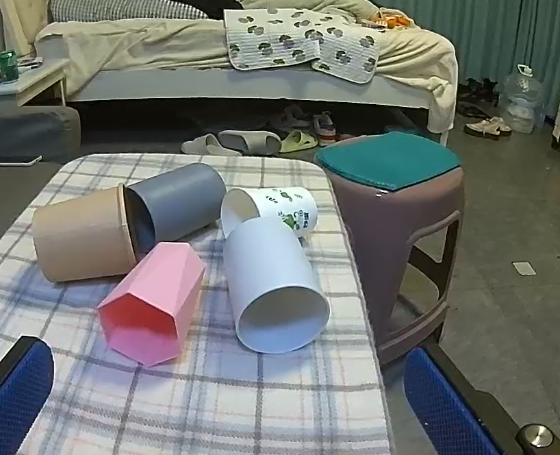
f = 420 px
[request] From the camera's viewpoint, is the spot at pixel <552, 292> closer in than the spot at pixel <309, 309>? Yes or no?
[reply] no
[request] From the camera's viewpoint, is the spot at pixel <415, 311> closer in than the spot at pixel <107, 105>? Yes or no?
[reply] yes
[request] From the camera's viewpoint, is the spot at pixel <301, 166> closer in than the spot at pixel <270, 68>? Yes or no?
[reply] yes
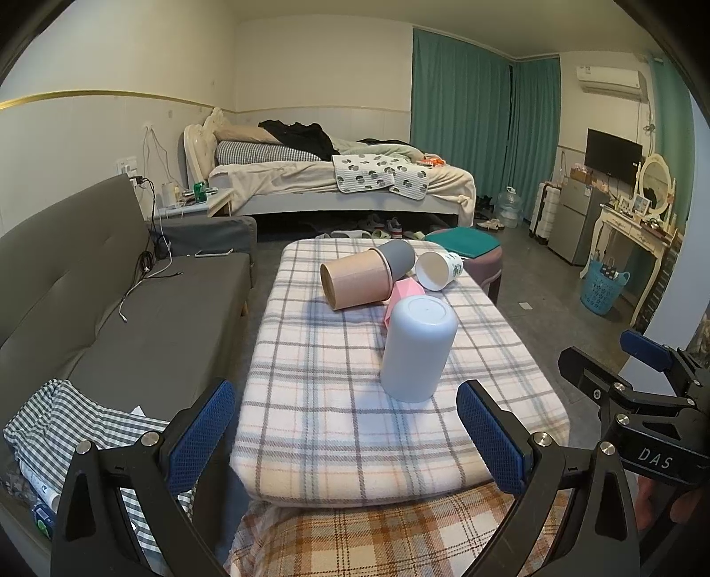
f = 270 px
[request] From the camera's viewpoint, is the spot at pixel <399, 473> closer in than the spot at pixel <179, 216>? Yes or no?
[reply] yes
[request] From the camera's viewpoint, is the spot at pixel <566, 207> closer in than the spot at pixel <193, 265>? Yes or no?
[reply] no
[request] From the camera's viewpoint, is the spot at pixel <554, 345> closer in than the spot at pixel <124, 283>? Yes or no?
[reply] no
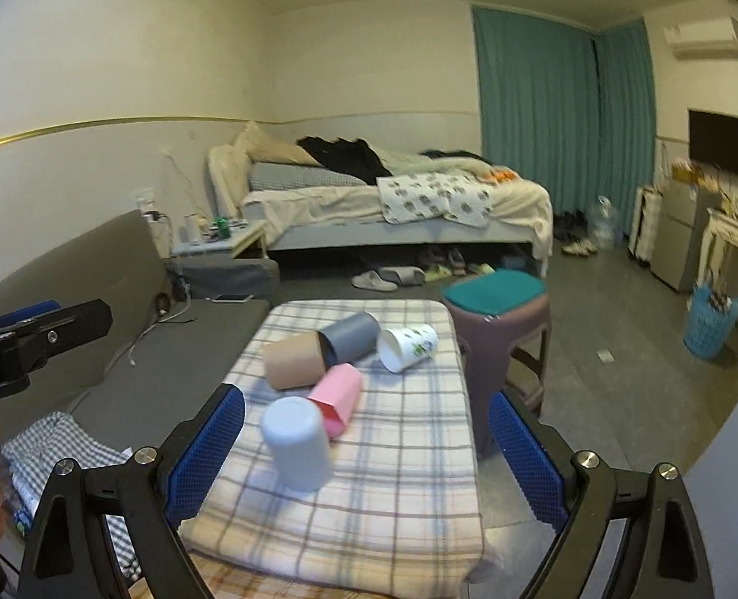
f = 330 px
[request] From the camera's viewpoint, is the spot at pixel <148, 414> closer in than the spot at pixel <286, 167>? Yes or no?
[reply] yes
[request] From the camera's viewpoint, is the spot at pixel <549, 249> closer in than the spot at pixel <412, 54>? Yes or no?
[reply] yes
[request] From the camera's viewpoint, is the spot at pixel <409, 169> closer in than the spot at pixel <321, 101>? Yes or no?
[reply] yes
